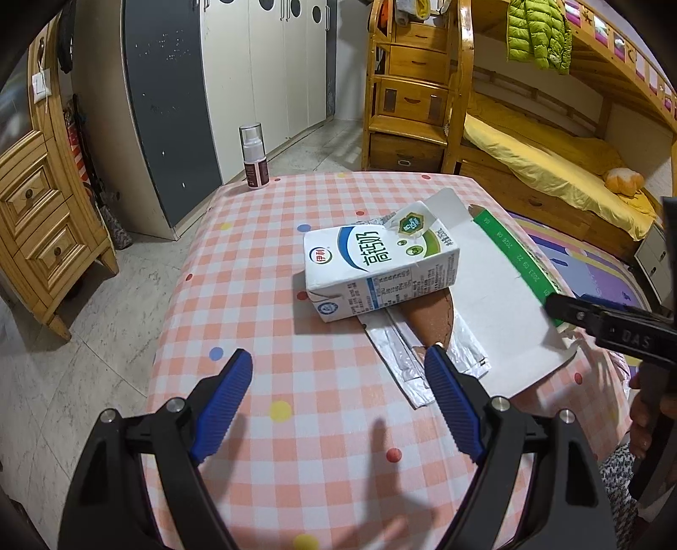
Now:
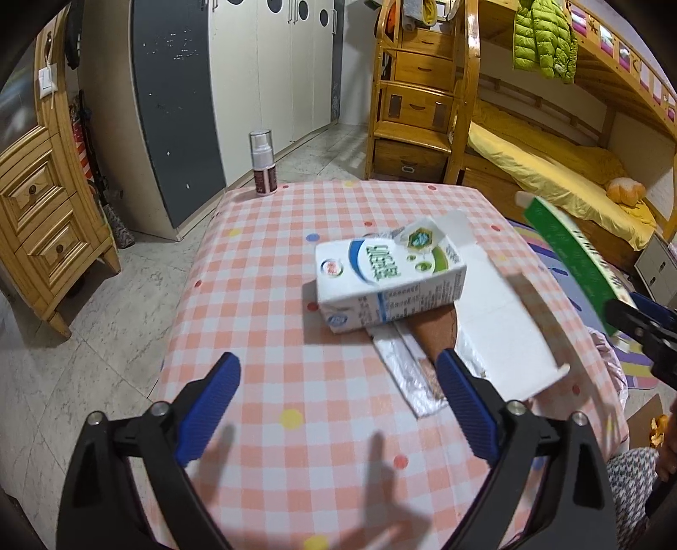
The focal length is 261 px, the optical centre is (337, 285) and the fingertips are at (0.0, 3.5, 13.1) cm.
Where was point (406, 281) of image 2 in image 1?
[397, 266]
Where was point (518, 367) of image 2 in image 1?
[519, 353]
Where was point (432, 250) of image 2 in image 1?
[423, 234]
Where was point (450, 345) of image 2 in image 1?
[447, 332]
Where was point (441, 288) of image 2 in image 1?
[434, 272]
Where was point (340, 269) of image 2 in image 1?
[329, 256]
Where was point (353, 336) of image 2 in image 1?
[344, 325]
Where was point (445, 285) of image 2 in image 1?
[438, 269]
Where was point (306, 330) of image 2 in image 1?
[296, 320]
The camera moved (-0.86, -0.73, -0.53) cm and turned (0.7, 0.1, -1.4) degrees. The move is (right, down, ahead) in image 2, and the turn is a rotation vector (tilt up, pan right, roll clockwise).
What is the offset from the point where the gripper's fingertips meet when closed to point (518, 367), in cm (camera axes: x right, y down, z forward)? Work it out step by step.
Same point in image 1: (519, 353)
Lens distortion: too large to triangulate
Estimated depth ≈ 17.0 cm
Right of the camera ≈ 15.0 cm
Down from the camera ≈ 6.7 cm
From the fingertips = (right, down, depth) − fingertips = (15.0, 6.7, 17.0) − (0.0, 3.5, 13.1) = (15.0, 3.2, 3.9) cm
Between the fingers? no
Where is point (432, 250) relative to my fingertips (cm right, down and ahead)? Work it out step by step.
Same point in image 1: (423, 234)
Lens distortion: small
With the camera's turn undone = (423, 234) rotated by (-0.7, -0.1, 1.4) degrees = (423, 239)
Shift in y = 239 − 250 = -11 px
Pixels from centre = 239 − 285 = -46 px
Depth = (focal length × move down − pixels from centre × move ahead) / shift = (261 × (-0.73) − (-46) × (-0.53)) / (-11) = (-190.53 − 24.38) / (-11) = -214.91 / (-11) = 19.5 cm
Right of the camera ≈ 7.5 cm
Down from the camera ≈ -2.8 cm
From the fingertips = (right, down, depth) − fingertips = (7.5, -2.8, 19.5) − (0.0, 3.5, 13.1) = (7.5, -6.3, 6.4) cm
Between the fingers? no
